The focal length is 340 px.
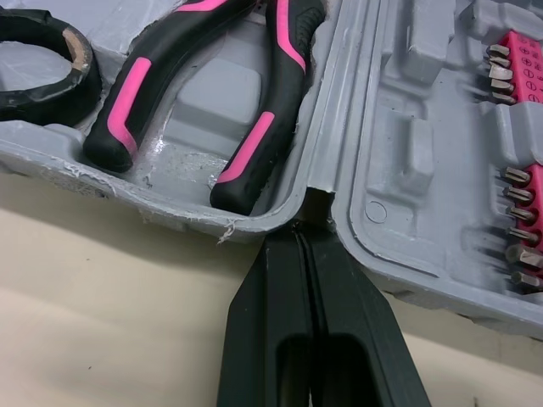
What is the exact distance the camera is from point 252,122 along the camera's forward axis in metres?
0.099

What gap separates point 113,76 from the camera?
11.0 cm

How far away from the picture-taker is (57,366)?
0.264ft

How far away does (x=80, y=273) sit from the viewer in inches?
3.57

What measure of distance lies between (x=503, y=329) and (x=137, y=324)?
0.104 m

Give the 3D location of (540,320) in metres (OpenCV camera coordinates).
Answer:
(0.069, 0.029, 0.084)

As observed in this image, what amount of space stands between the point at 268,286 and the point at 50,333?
6.1 centimetres

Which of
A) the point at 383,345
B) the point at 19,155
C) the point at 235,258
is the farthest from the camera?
the point at 235,258

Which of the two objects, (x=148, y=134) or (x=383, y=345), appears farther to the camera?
(x=148, y=134)

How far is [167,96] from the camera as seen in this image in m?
0.109

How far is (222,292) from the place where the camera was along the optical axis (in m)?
0.094

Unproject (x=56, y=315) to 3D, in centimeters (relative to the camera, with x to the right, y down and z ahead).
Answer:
(-5.5, 2.8, 8.5)

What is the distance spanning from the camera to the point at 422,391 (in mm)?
52

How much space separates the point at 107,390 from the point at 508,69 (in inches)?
7.38

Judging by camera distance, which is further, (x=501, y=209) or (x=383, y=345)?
(x=501, y=209)

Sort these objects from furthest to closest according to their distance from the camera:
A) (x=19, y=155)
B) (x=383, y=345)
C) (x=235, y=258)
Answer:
(x=235, y=258) → (x=19, y=155) → (x=383, y=345)

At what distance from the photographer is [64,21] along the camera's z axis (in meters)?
0.111

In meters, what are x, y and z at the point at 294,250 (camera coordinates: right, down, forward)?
(0.006, 0.010, 0.075)

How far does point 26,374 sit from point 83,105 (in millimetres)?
72

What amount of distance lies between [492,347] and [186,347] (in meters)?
0.091

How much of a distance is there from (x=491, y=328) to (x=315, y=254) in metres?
0.067

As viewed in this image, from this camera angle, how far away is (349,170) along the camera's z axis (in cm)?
9.2

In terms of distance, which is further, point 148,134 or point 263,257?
point 148,134
